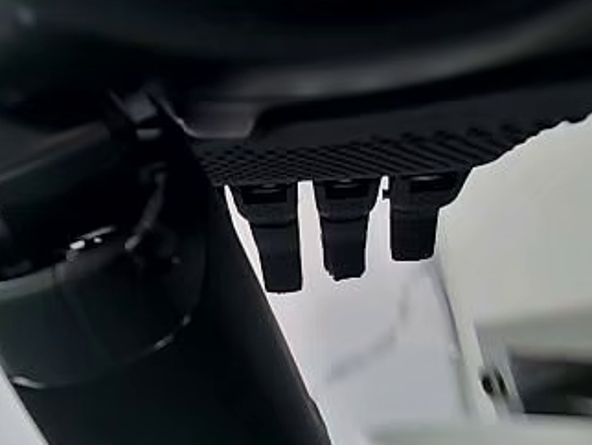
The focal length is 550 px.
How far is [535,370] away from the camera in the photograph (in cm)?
34.7

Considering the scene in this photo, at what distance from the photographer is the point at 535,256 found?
0.327 m

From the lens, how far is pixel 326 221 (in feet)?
0.496

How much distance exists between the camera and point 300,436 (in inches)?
2.73

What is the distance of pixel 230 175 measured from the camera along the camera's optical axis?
76 mm

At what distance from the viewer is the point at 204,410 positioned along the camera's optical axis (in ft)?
0.196

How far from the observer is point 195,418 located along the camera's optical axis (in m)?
0.059

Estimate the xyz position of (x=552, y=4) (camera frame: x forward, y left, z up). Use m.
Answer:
(0.051, -0.021, 0.018)

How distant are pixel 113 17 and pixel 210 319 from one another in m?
0.030

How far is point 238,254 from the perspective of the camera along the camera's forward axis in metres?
0.067

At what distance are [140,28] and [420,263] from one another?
0.493 metres

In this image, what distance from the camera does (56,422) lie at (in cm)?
5.8

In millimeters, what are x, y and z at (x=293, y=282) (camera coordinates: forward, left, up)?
(163, 1, -18)

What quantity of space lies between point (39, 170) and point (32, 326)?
0.015 metres

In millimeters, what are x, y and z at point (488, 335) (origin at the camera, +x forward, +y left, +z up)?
(437, -152, -90)

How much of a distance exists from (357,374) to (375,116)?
47.5cm

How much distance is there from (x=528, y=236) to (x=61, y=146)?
0.322m
